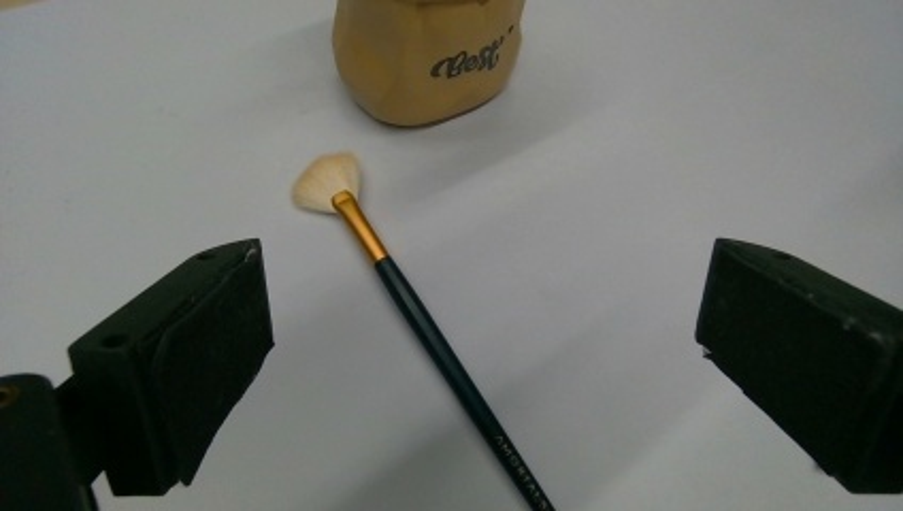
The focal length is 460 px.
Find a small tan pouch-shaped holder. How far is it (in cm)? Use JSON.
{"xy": [424, 50], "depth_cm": 17.3}
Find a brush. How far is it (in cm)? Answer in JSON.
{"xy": [326, 186], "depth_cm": 18.3}
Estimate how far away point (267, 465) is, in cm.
13.5
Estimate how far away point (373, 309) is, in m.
0.16
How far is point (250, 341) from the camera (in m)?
0.08
